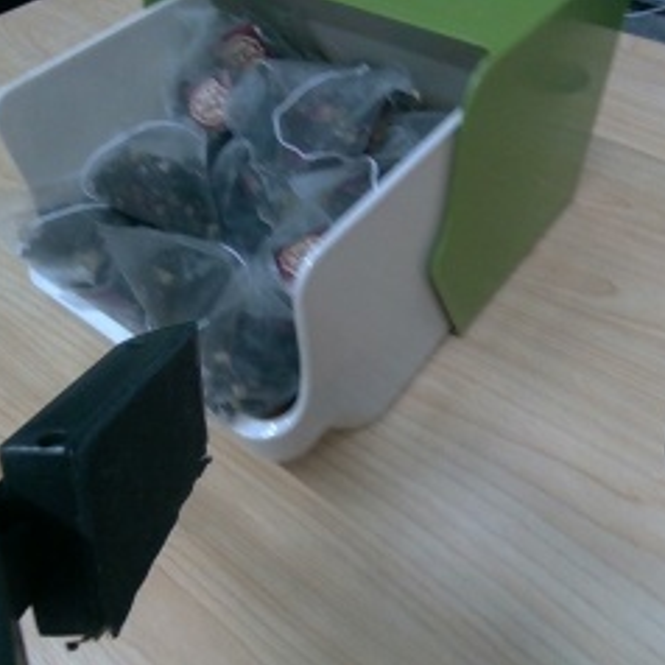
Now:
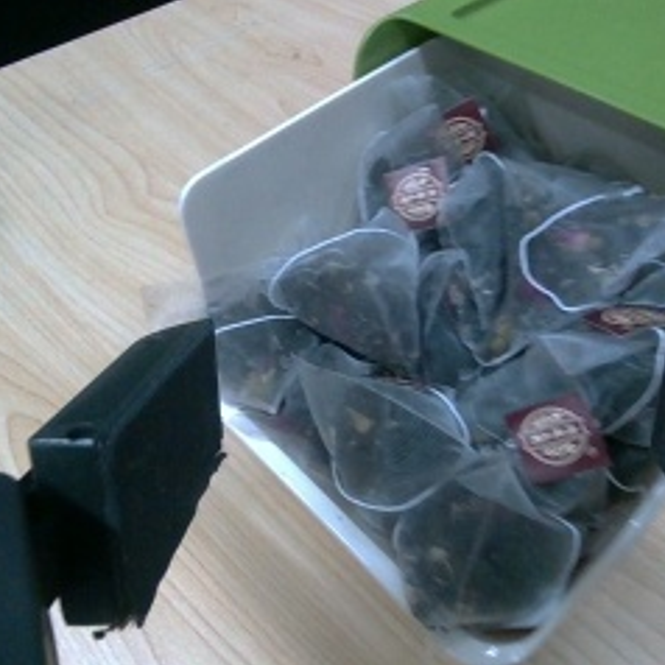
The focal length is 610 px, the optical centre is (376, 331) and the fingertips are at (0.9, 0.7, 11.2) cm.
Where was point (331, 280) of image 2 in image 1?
[129, 166]
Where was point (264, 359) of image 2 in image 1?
[84, 241]
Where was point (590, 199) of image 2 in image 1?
[327, 77]
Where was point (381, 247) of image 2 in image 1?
[170, 137]
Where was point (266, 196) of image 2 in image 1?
[77, 112]
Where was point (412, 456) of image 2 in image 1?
[204, 294]
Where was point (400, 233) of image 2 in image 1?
[189, 127]
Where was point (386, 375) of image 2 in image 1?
[181, 236]
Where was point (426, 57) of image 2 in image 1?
out of view
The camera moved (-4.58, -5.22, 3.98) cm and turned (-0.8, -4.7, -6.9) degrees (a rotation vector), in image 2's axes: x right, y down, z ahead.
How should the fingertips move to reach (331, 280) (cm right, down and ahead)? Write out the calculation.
Same point in image 1: (129, 166)
Lens distortion: small
Corrected for the turn = (129, 166) rotated by (0.8, 4.7, 6.9) degrees = (206, 137)
Shift in y = 137 - 280 = -143 px
Pixels from centre = 137 - 331 = -194 px
Depth = (focal length * move down - pixels from centre * move ahead) / shift = (610 * (-5.22) - (-194) * 3.98) / (-143) = (-3184.2 - (-772.12)) / (-143) = -2412.08 / (-143) = 16.9 cm
Right of the camera = (x - centre x) * depth / focal length = (331 - 376) * 16.9 / 610 = -1.2 cm
Down from the camera = (y - centre y) * depth / focal length = (280 - 331) * 16.9 / 610 = -1.4 cm
From the fingertips = (right, down, depth) - fingertips = (-1.2, -1.4, 16.9) - (0.9, 0.7, 11.2) = (-2.1, -2.1, 5.7) cm
If I closed now, would that point be between the fingertips? no
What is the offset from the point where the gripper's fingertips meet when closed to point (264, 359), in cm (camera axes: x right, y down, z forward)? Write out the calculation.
Same point in image 1: (84, 241)
Lens distortion: small
Corrected for the turn = (84, 241) rotated by (0.8, 4.7, 6.9) degrees = (155, 205)
Shift in y = 205 - 359 = -154 px
Pixels from centre = 205 - 331 = -126 px
Depth = (focal length * move down - pixels from centre * move ahead) / shift = (610 * (-5.22) - (-126) * 3.98) / (-154) = (-3184.2 - (-501.48)) / (-154) = -2682.72 / (-154) = 17.4 cm
Right of the camera = (x - centre x) * depth / focal length = (264 - 376) * 17.4 / 610 = -3.2 cm
Down from the camera = (y - centre y) * depth / focal length = (359 - 331) * 17.4 / 610 = 0.8 cm
From the fingertips = (right, down, depth) - fingertips = (-3.2, 0.8, 17.4) - (0.9, 0.7, 11.2) = (-4.1, 0.1, 6.2) cm
If I closed now, would that point be between the fingertips? no
